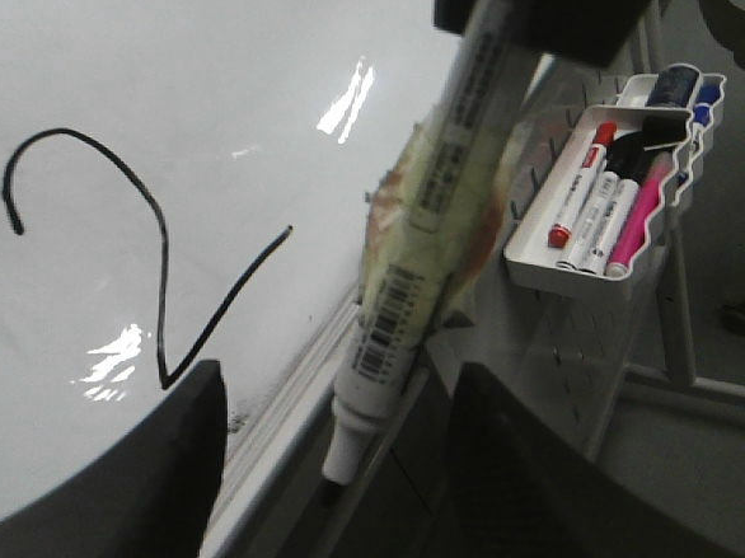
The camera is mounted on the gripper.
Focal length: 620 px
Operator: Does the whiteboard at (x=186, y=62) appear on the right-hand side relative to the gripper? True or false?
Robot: False.
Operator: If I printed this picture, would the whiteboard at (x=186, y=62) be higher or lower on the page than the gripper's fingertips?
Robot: Higher.
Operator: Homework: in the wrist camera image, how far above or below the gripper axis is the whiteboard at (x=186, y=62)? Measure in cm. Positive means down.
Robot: -4
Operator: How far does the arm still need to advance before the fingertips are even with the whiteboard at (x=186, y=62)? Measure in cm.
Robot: 18
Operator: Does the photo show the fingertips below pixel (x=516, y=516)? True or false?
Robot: False.
